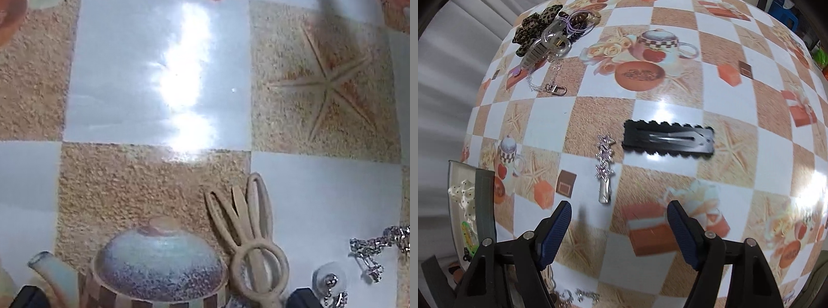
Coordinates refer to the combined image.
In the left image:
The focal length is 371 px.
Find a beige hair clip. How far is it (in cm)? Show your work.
Pixel: (251, 247)
Edges: (229, 266), (281, 249)
Apparent span = √((281 - 229)² + (266 - 249)²) = 55 px
Physical span ≈ 1.9 cm
Distance from the camera = focal length × physical span / apparent span = 371 × 1.9 / 55 = 12.8 cm
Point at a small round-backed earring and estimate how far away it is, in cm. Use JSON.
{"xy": [328, 279], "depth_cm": 12.4}
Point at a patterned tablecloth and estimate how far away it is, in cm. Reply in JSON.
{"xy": [161, 72], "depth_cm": 12.8}
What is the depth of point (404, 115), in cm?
13.0
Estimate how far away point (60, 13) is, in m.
0.129
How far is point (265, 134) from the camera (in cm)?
12.8
